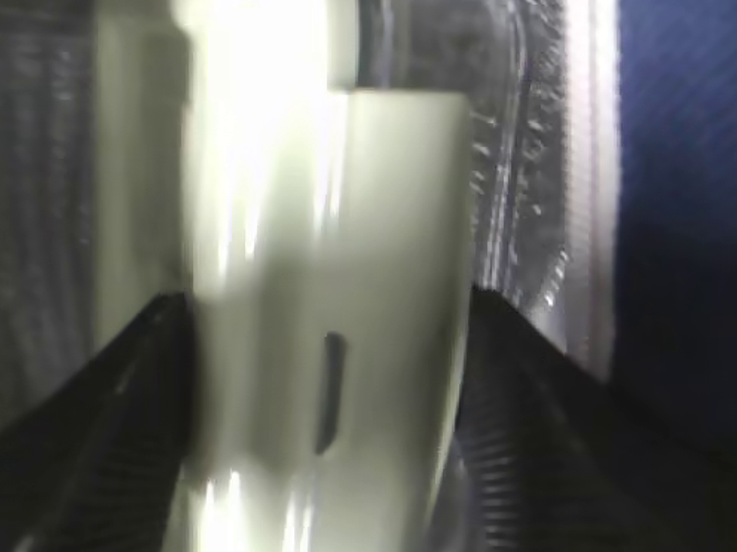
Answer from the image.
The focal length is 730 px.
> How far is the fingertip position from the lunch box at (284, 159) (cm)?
Roughly 3.9 centimeters.
